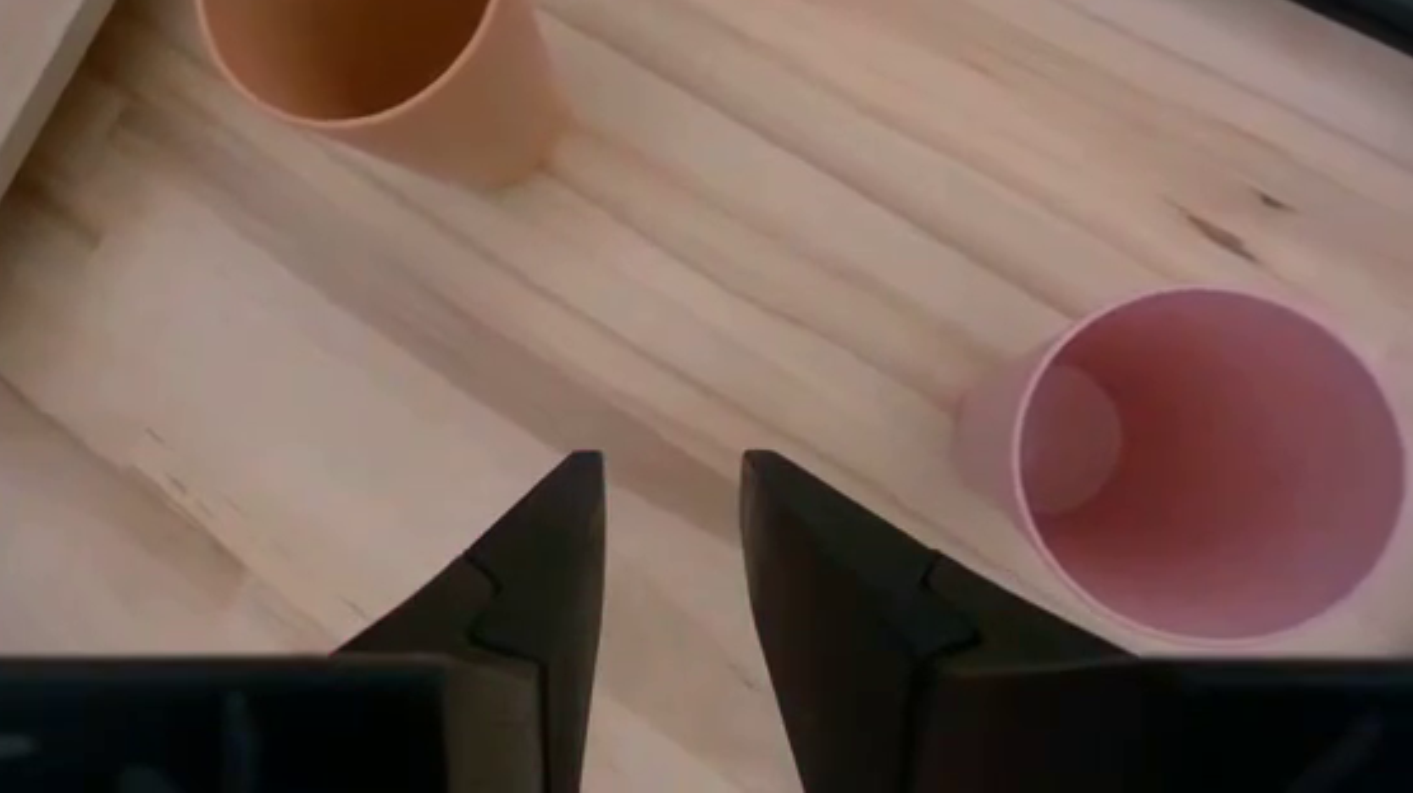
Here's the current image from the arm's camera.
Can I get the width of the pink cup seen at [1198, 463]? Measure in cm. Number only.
10.3
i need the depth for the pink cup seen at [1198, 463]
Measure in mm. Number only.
244
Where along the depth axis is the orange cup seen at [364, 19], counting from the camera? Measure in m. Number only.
0.270
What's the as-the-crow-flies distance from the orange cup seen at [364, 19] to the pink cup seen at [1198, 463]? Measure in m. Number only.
0.295
